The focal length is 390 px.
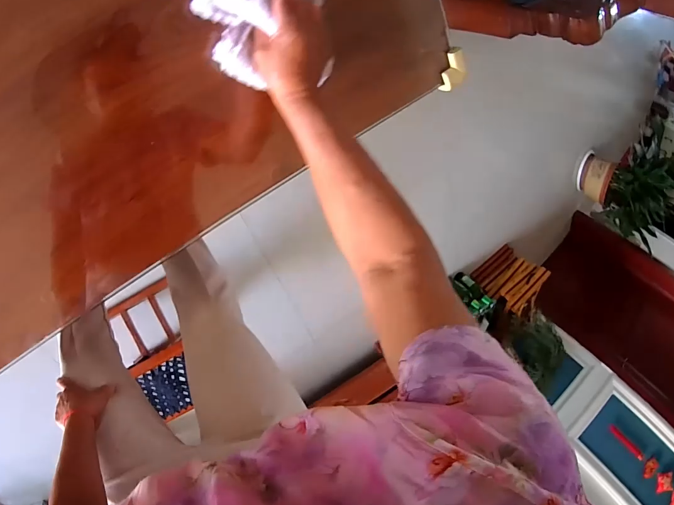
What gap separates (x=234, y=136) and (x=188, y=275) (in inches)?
11.40

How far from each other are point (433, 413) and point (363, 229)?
18.9 cm

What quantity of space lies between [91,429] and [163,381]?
19.80 inches

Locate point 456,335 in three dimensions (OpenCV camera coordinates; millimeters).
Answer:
(90, 62, 274)

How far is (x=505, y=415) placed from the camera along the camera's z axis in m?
0.205

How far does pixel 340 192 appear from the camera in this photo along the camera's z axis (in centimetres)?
36.8

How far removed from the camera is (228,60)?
0.377 metres

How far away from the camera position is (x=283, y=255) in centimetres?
126.4

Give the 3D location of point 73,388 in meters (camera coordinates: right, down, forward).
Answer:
(-0.409, 0.231, 0.485)

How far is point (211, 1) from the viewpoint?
0.326m

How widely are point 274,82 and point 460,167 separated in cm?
194.5

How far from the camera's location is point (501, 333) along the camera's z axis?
1.968 meters

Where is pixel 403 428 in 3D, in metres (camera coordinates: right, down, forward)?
(0.045, 0.108, 0.219)

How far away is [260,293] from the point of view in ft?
4.215

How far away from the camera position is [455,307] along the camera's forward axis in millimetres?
307

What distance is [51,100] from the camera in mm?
331
